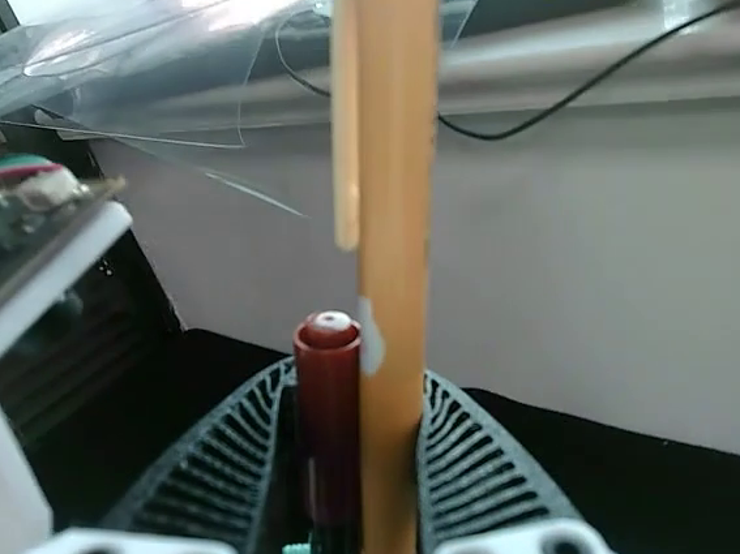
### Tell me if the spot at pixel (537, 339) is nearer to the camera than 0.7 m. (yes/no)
yes

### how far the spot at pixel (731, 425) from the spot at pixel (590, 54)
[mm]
267 mm

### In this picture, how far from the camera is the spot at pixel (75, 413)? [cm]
63.0 cm

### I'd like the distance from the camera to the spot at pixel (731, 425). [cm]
37.5 cm

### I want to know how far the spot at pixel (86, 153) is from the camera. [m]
0.606 m

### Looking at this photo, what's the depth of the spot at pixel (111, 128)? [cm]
44.7 cm

